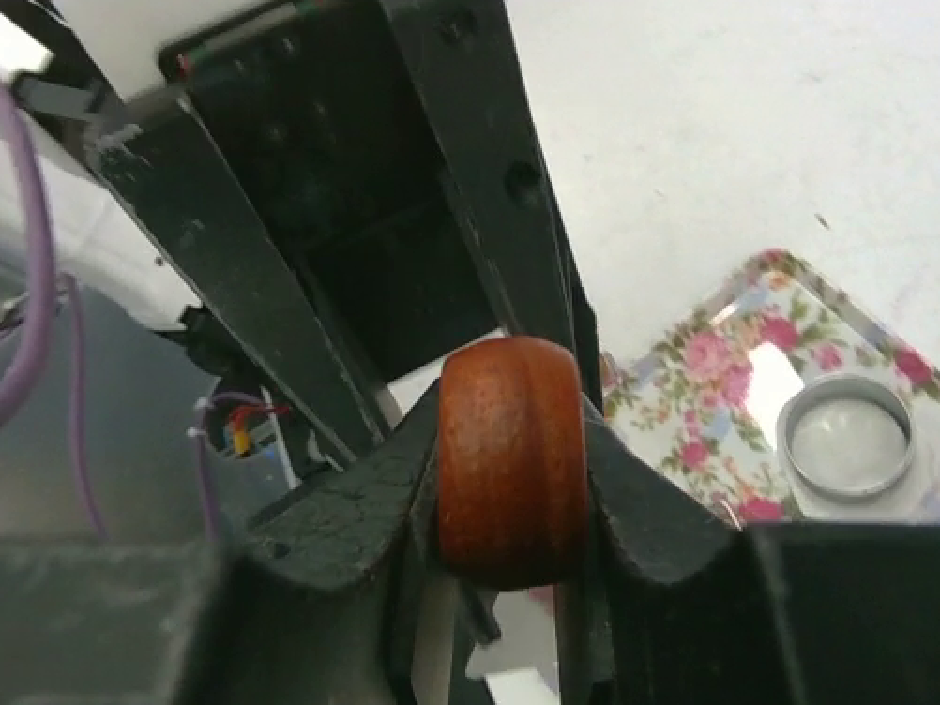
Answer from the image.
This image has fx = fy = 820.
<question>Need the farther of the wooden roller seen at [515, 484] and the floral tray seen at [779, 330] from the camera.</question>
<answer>The floral tray</answer>
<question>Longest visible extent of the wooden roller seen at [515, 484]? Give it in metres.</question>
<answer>0.028 m</answer>
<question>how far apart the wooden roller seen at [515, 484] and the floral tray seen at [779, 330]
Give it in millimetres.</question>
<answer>480 mm</answer>
